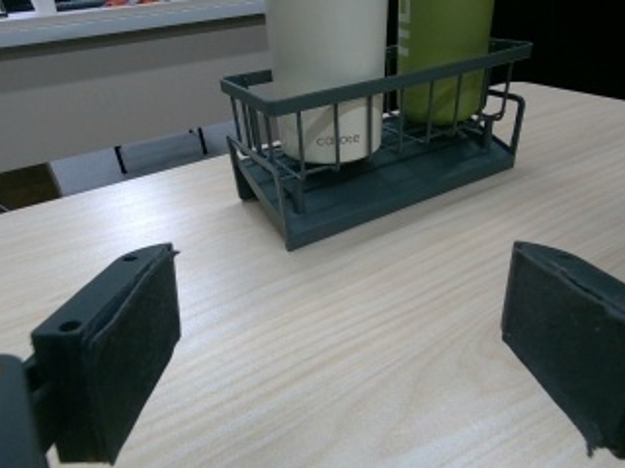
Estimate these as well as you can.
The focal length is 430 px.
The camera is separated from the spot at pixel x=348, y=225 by 1.0 feet.
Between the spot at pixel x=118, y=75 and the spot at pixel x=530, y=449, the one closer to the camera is the spot at pixel x=530, y=449.
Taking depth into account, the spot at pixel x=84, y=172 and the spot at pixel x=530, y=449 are 7.6 feet apart.
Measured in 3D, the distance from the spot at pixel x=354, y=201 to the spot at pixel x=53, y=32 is 4.3 feet.
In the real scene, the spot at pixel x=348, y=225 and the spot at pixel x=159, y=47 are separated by 4.4 feet, point to point.
